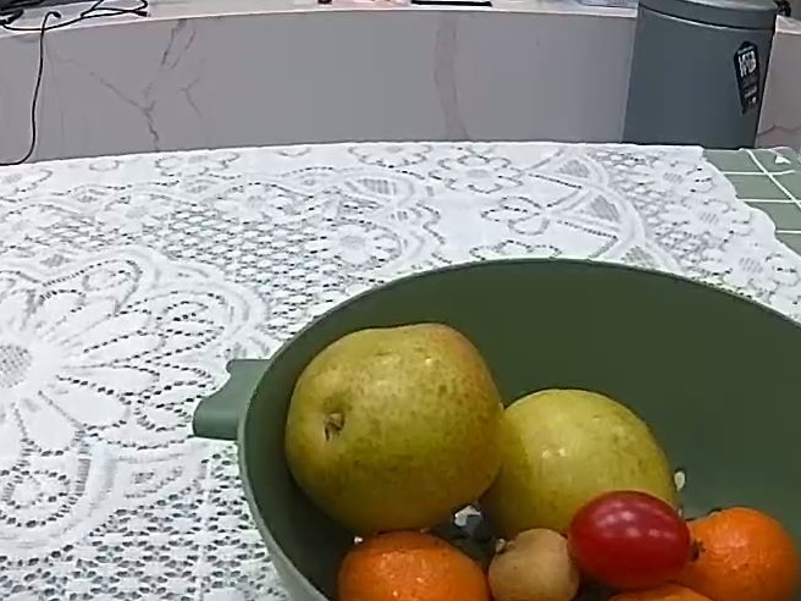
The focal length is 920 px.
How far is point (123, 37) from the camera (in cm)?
147.5
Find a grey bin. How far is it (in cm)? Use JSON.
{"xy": [703, 38], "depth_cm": 140.2}
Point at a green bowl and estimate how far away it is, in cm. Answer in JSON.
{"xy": [758, 408], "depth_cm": 31.3}
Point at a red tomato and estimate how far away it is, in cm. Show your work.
Position in the image: (629, 540)
Opposite edges: (568, 540), (690, 540)
Size in the image = 690 - 568 = 122 px
Actual size: about 3.5 cm
Depth = focal length * actual size / size in the image = 920 * 3.5 / 122 = 26.4 cm
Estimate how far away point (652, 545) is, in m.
0.251
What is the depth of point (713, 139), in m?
1.507
